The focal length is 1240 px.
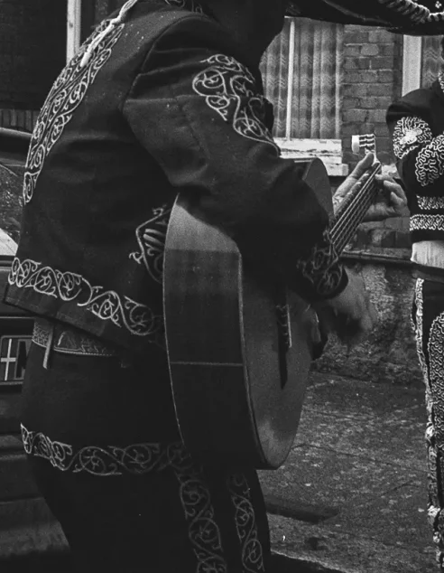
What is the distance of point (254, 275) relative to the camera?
2224 mm

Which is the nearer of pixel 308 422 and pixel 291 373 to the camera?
pixel 291 373

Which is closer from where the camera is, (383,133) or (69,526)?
(69,526)

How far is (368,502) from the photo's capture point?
17.7 ft

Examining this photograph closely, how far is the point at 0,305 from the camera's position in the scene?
353cm

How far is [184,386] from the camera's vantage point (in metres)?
2.16

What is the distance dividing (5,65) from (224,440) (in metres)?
10.0

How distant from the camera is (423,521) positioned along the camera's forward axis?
5117mm

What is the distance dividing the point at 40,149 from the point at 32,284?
0.26m

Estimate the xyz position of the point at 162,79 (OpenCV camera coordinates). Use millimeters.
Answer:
(-103, -360, 2159)

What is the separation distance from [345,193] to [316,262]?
0.62 metres

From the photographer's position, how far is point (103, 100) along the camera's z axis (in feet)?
7.27

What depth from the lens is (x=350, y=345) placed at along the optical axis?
2.50 meters

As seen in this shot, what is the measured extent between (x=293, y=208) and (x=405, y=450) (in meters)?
4.36

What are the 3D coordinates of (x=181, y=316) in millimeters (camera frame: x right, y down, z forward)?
(-69, 52, 2138)

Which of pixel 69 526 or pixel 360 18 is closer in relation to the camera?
pixel 69 526

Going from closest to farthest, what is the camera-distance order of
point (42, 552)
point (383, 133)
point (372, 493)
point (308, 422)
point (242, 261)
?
point (242, 261), point (42, 552), point (372, 493), point (308, 422), point (383, 133)

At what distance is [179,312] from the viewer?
7.01ft

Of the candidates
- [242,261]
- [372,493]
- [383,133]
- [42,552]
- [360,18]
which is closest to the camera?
[242,261]

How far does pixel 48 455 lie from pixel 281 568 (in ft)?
8.58

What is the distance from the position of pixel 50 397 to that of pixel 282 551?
8.68ft

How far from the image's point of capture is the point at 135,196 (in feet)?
7.22

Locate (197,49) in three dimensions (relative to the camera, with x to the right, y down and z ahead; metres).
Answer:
(-0.04, -0.42, 2.19)
